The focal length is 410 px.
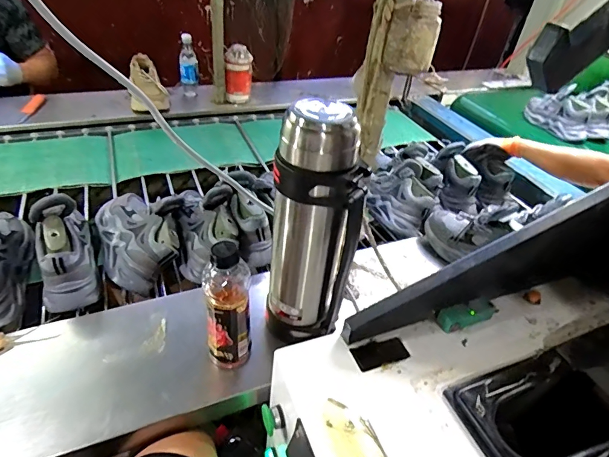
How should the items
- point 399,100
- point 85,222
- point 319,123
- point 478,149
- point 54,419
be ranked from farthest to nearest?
point 399,100
point 478,149
point 85,222
point 54,419
point 319,123

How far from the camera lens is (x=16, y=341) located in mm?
651

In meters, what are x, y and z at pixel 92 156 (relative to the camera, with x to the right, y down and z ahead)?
(-0.603, -0.206, 1.156)

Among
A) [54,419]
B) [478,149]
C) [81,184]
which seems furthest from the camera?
[478,149]

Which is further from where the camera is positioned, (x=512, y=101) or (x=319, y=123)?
(x=512, y=101)

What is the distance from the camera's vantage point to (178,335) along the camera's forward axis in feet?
2.31

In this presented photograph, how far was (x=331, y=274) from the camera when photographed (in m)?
0.64

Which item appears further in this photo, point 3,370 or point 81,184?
point 81,184

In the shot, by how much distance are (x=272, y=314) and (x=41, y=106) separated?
3.510 feet

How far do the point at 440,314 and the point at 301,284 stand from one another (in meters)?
0.22

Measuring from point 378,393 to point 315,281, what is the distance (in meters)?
0.21

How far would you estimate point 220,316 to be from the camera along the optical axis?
597 mm

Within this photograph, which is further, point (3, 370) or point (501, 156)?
point (501, 156)

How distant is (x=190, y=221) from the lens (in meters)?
0.88

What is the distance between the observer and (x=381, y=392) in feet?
1.63

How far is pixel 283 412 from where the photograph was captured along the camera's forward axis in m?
0.54

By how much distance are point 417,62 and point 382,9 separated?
0.08 metres

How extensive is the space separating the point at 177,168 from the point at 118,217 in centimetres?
29.6

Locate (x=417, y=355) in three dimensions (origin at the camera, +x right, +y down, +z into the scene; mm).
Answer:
(151, 170, 544)

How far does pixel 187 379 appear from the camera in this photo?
648 millimetres

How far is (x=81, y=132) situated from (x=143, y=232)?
0.61 m

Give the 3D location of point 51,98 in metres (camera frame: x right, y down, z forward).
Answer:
(-0.782, -0.402, 1.252)

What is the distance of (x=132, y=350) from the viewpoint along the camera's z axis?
0.67m
